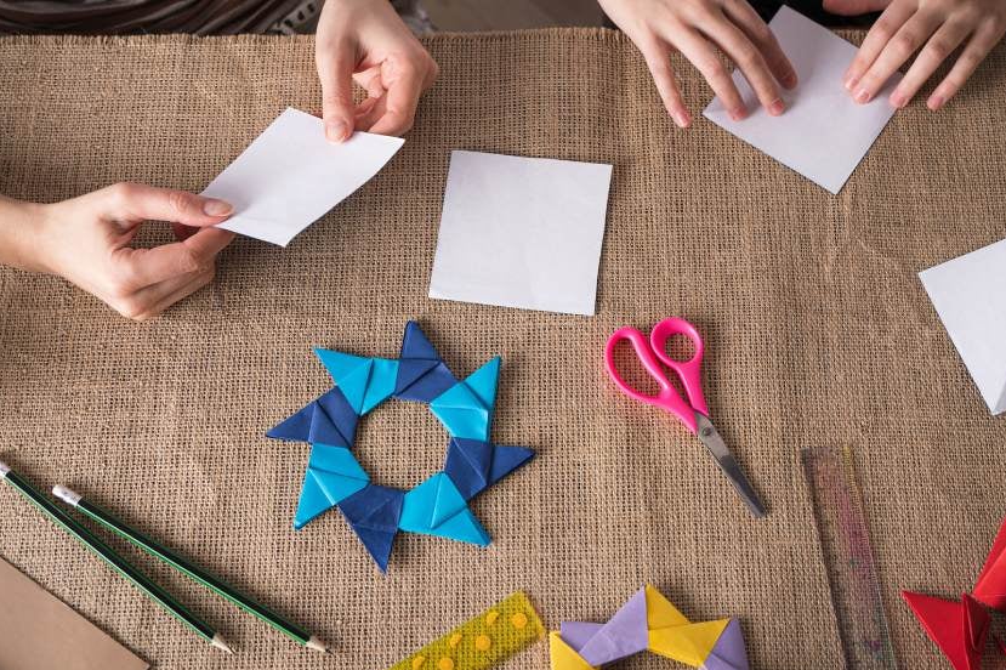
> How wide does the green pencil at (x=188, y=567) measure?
0.006 m, roughly.
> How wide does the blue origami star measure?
0.157 m, roughly.
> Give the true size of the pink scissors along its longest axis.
0.140 m, roughly.
